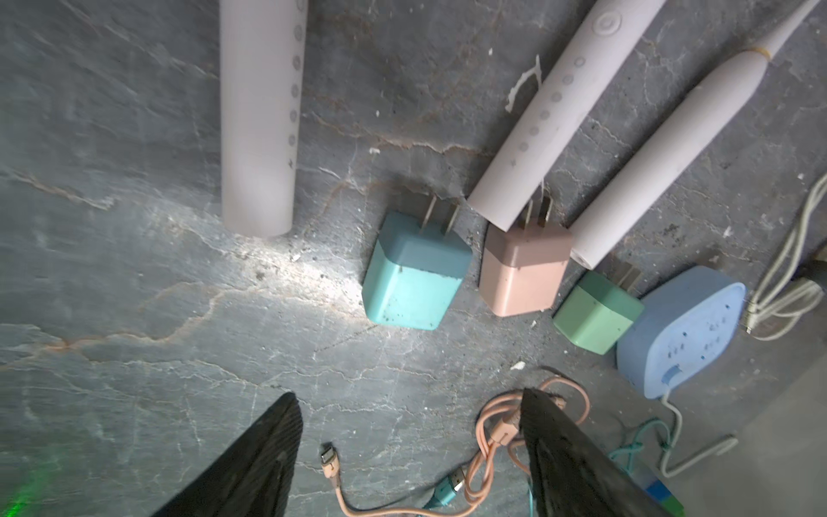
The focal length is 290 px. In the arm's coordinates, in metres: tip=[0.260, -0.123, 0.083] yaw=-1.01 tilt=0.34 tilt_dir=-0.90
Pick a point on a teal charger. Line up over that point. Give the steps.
Teal charger: pixel (413, 273)
Spot straight below the gripper: (379, 318)
Gap right in the image ≈ 0.016 m
Gap up in the image ≈ 0.022 m
Image right, in the arm's axes = (cos(yaw), sin(yaw)) = (cos(-1.01), sin(-1.01)) = (0.532, -0.847)
Image up, in the arm's axes = (-sin(yaw), cos(yaw)) = (0.847, 0.532)
Move = gap right × image right + gap up × image up = 0.016 × (0.532, -0.847) + 0.022 × (0.847, 0.532) = (0.027, -0.002) m
Goal = tip + move = (0.260, -0.123) + (0.027, -0.002) = (0.287, -0.125) m
Distance to move = √(0.027² + (-0.002)²) = 0.027 m
Lined up already (within 0.02 m)? 0.027 ≥ 0.02, so no
